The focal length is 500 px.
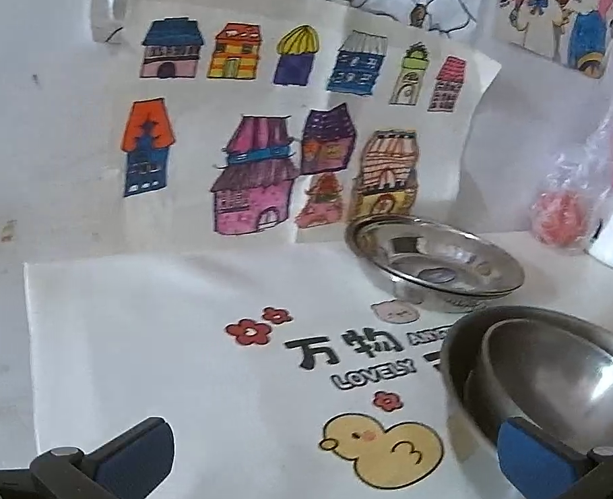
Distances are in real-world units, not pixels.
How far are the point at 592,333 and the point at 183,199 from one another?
0.34 m

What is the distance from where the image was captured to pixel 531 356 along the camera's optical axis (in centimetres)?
26.3

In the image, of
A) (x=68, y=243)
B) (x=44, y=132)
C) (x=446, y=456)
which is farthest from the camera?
(x=68, y=243)

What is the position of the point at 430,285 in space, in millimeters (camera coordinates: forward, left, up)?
(388, -97, -28)

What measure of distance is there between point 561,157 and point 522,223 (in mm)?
112

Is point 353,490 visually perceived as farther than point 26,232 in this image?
No

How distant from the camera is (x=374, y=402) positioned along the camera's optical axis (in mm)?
306

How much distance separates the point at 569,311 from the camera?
1.537 ft

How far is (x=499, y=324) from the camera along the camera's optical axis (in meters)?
0.26

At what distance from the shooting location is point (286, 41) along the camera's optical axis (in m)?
0.41

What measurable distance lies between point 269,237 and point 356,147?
0.12 meters

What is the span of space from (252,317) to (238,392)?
0.277 ft

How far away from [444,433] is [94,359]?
22.6 centimetres

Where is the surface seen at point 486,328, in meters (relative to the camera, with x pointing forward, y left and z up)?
(0.273, -0.103, -0.044)

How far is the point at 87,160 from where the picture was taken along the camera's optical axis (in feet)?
1.23

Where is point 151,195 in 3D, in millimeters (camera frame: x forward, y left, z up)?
(415, 132, 48)

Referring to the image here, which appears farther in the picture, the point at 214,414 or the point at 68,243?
the point at 68,243

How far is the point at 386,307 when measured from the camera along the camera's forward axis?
1.365 feet

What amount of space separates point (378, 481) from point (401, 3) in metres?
0.41

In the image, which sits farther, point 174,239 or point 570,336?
point 174,239

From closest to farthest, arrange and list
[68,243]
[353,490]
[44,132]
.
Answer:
[353,490]
[44,132]
[68,243]

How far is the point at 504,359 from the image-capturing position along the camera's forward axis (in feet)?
0.82

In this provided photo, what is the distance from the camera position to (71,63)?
13.20 inches
